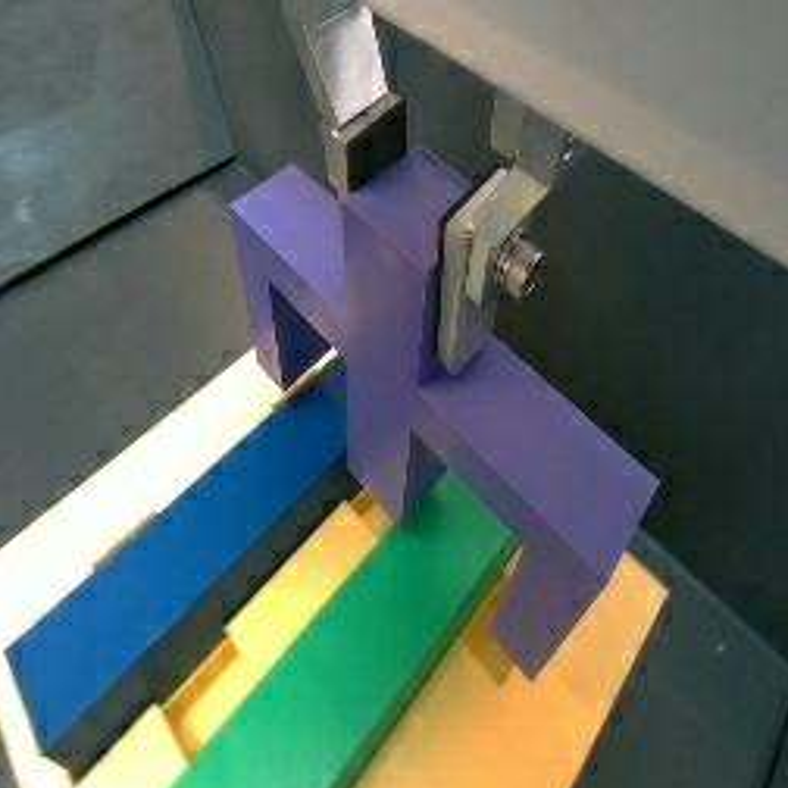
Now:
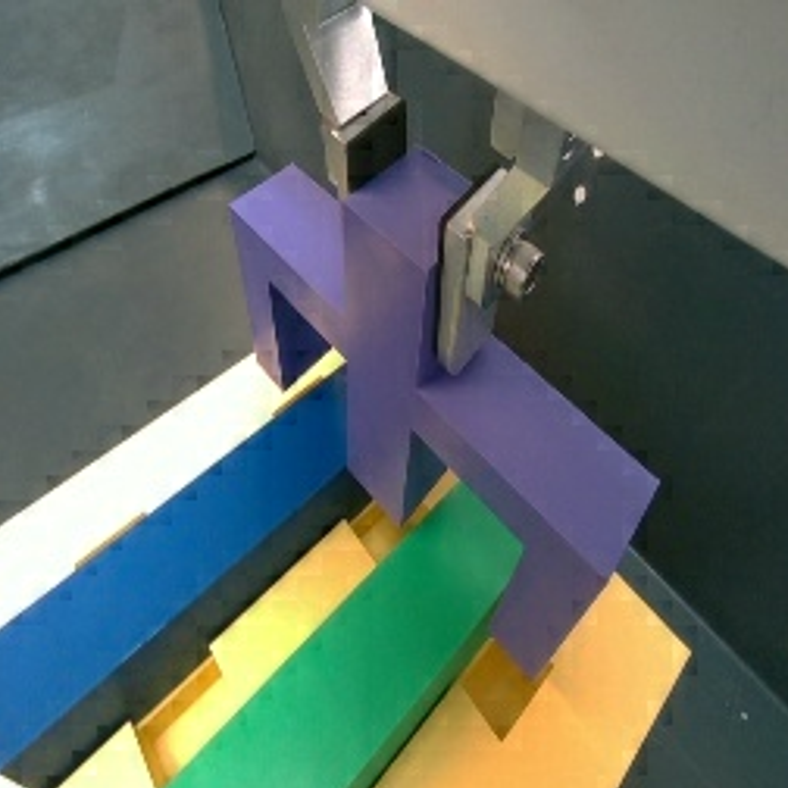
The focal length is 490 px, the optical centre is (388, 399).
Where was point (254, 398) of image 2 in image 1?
[254, 397]
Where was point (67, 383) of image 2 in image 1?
[66, 396]
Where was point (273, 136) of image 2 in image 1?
[253, 139]
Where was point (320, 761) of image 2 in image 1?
[338, 715]
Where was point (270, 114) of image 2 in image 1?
[249, 117]
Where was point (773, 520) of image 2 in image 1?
[739, 466]
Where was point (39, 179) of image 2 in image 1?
[23, 198]
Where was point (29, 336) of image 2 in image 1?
[25, 353]
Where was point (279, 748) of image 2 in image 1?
[301, 708]
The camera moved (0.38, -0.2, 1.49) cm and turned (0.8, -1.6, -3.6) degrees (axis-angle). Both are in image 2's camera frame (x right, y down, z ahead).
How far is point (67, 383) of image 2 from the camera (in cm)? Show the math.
In image 1: (66, 396)
Lens distortion: small
Without the rotation = (66, 396) rotated by (-0.8, 1.6, 3.6) degrees = (86, 383)
Disparity in x = 86 - 67 = 19 px
Pixels from centre = 86 - 388 = -302 px
Depth = (focal length * move right - pixels from centre * move ahead) / disparity = (490 * 0.38 - (-302) * 1.49) / 19 = (186.2 - (-449.98)) / 19 = 636.18 / 19 = 33.5 cm
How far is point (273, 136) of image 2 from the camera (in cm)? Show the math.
In image 1: (253, 139)
Lens distortion: small, but non-square pixels can throw off triangulation
Estimated depth ≈ 45.6 cm
